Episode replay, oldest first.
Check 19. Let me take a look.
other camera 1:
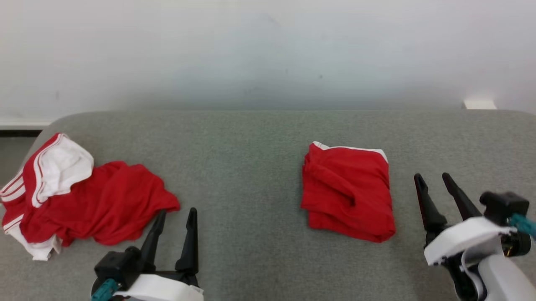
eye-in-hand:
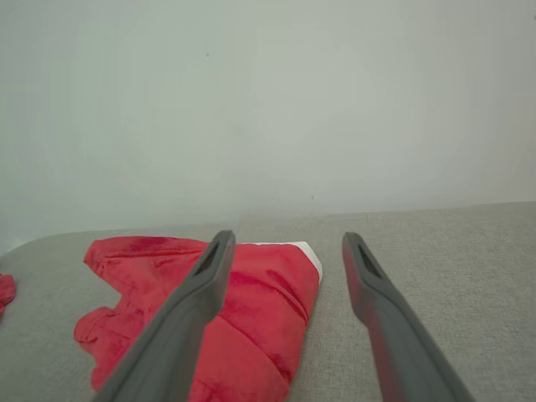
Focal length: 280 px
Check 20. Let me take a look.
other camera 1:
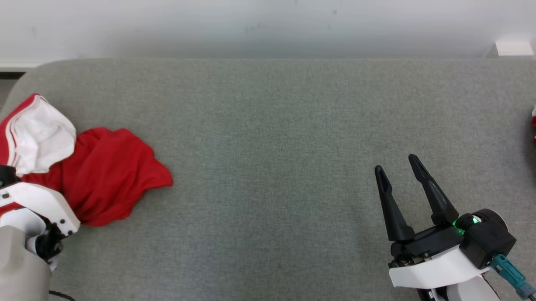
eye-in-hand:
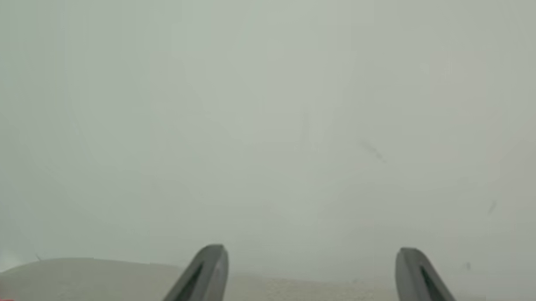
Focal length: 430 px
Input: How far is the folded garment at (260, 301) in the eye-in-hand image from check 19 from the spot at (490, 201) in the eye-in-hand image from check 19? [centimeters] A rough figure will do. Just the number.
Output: 58
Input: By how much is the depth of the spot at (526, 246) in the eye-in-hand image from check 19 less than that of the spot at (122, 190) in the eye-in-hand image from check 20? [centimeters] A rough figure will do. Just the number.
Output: 63
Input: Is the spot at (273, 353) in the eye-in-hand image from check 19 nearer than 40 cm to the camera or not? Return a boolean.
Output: True
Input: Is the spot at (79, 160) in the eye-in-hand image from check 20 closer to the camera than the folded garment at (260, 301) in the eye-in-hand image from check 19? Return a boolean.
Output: False
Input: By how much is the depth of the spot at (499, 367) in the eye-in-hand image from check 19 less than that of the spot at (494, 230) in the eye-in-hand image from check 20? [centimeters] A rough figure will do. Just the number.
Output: 38
